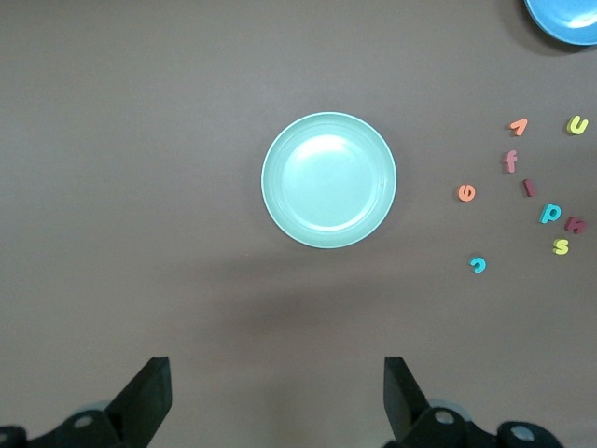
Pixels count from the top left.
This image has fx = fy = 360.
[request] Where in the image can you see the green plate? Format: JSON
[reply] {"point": [328, 179]}
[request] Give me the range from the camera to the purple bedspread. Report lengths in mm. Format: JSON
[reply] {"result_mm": null}
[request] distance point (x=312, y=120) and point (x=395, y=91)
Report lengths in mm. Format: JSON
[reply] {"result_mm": 133}
